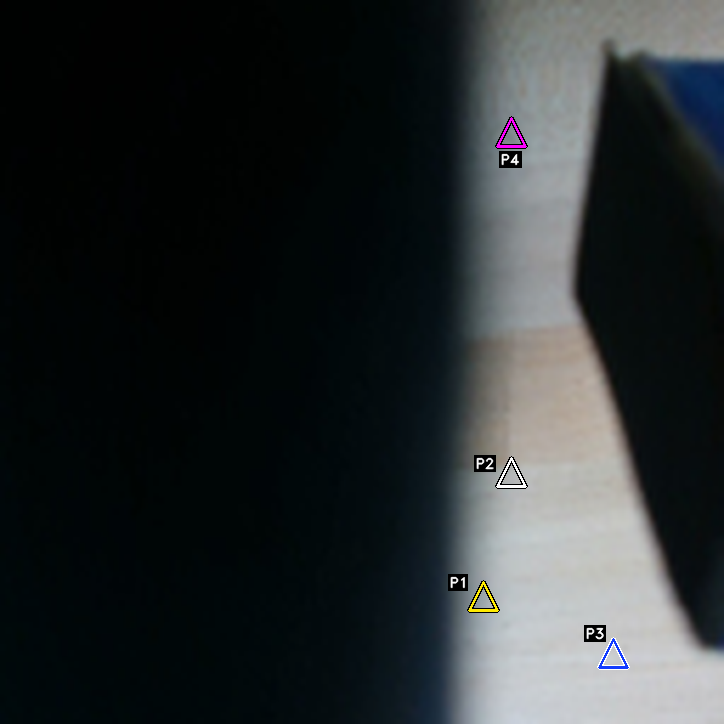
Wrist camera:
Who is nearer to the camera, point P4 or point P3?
point P4

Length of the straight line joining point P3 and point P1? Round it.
0.05 metres

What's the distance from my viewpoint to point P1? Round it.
0.23 metres

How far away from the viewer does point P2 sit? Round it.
0.21 metres

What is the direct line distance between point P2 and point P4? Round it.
0.08 metres

